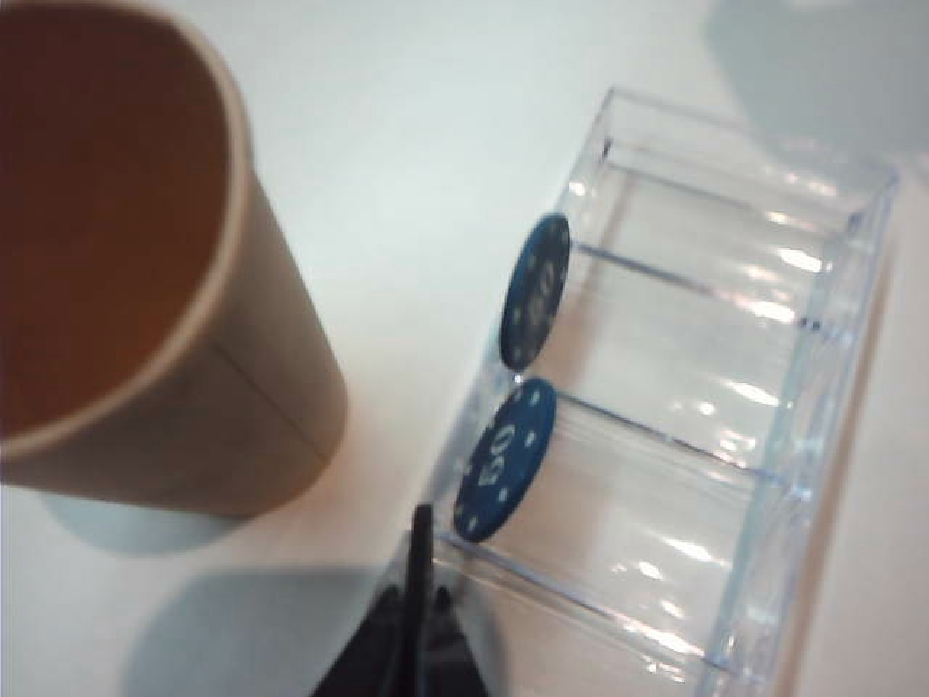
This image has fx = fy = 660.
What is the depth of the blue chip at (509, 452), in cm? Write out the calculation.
Real size ≈ 3.6 cm
Edges: (463, 536), (548, 383)
Size in the image = sqrt((548 - 463)^2 + (536 - 383)^2) = 175 px
Depth = focal length * real size / size in the image = 660 * 3.6 / 175 = 13.6 cm
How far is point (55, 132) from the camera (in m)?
0.116
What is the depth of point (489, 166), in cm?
20.1
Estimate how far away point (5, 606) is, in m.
0.159
